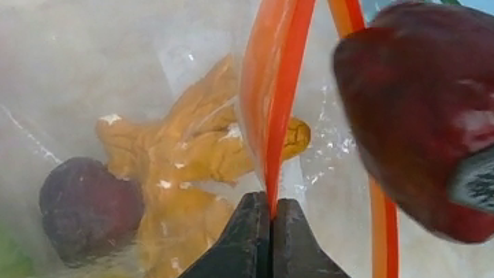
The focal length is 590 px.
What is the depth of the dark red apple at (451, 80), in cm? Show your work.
Physical span ≈ 6.6 cm
Opposite edges: (387, 195), (489, 15)
Span in the image = √((489 - 387)² + (195 - 15)²) = 207 px
Distance = focal length × physical span / span in the image = 590 × 6.6 / 207 = 18.8 cm
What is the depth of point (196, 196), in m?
0.257
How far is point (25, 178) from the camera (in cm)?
30.3
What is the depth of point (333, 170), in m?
0.383
